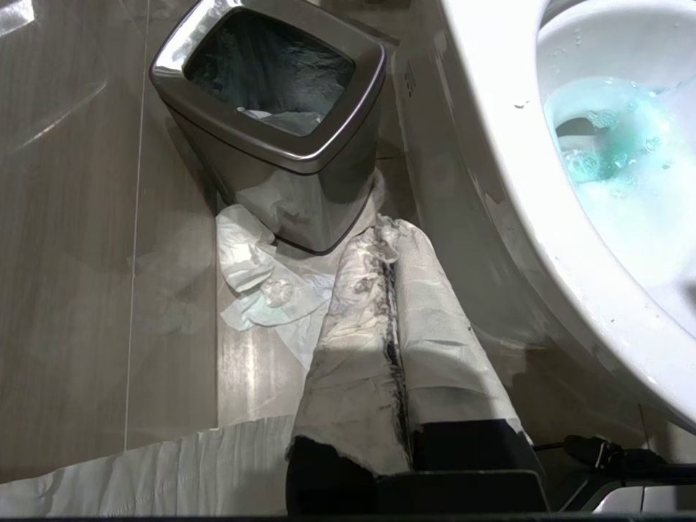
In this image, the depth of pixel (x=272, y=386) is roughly 71.3cm.
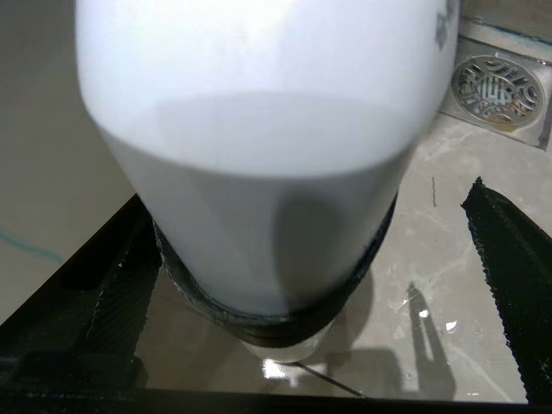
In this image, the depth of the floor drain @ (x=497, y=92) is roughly 32.0cm.
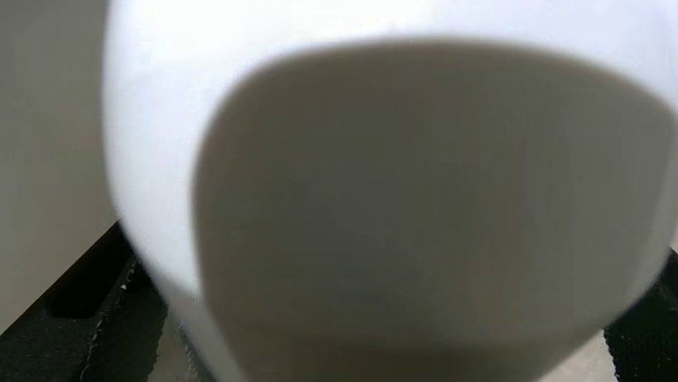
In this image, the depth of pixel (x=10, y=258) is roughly 19.8cm.
